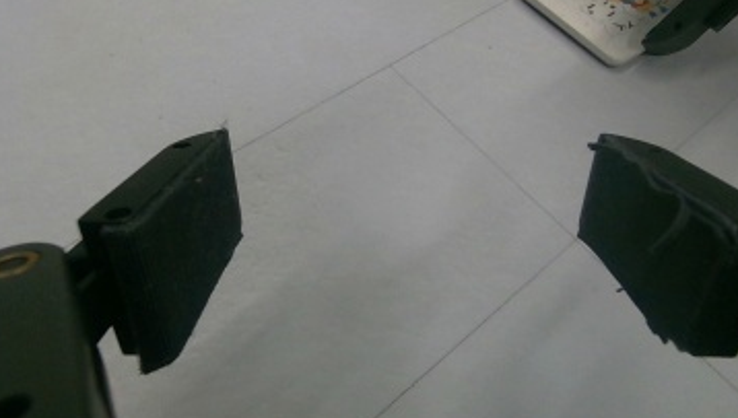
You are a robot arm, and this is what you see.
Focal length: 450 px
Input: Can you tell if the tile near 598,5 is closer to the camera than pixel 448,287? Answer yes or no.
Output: No.
